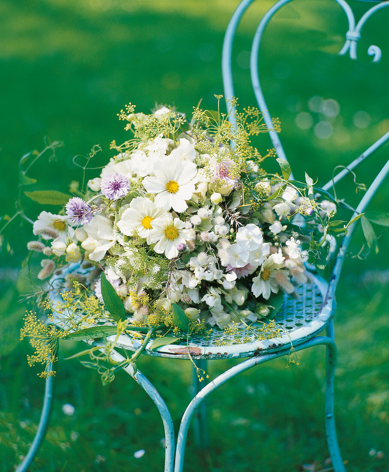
Question: Check the length of the green leaf at (x=92, y=333). Round it.
Answer: Approx. 0.07 meters

Question: Give me the range from the camera to the chair leg at (x=201, y=409). Round it.
Answer: Approx. 1.20 meters

Question: Would a 0.17 meters slot accommodate the bridal bouquet at (x=175, y=237) widthwise?
Answer: No

Question: Could you tell me whether the chair leg at (x=201, y=409) would fit into a gap 0.032 meters wide?
Answer: Yes

Question: I'd like the real length of the chair seat at (x=223, y=344), please. Round it.
Answer: Approx. 0.37 meters

Question: How much jaw opening does the white cosmos flower at (x=172, y=183) require? Round it.
Answer: Approx. 0.07 meters

